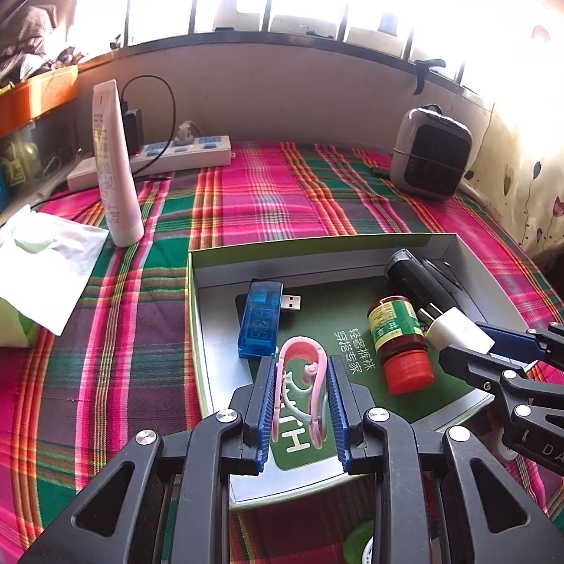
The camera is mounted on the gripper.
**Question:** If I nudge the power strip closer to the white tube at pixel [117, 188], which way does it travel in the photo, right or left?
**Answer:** Left

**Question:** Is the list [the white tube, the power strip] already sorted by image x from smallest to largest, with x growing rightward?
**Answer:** Yes

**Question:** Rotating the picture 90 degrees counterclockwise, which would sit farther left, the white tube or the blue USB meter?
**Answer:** The white tube

